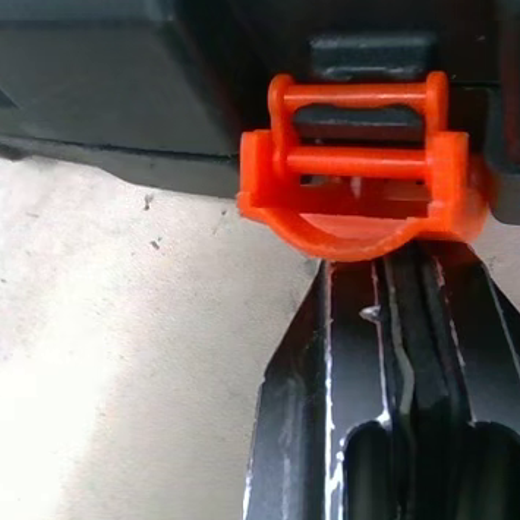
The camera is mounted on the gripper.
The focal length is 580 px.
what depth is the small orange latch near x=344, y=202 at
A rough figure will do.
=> ~3 inches
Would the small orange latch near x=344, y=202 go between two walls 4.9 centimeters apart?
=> yes
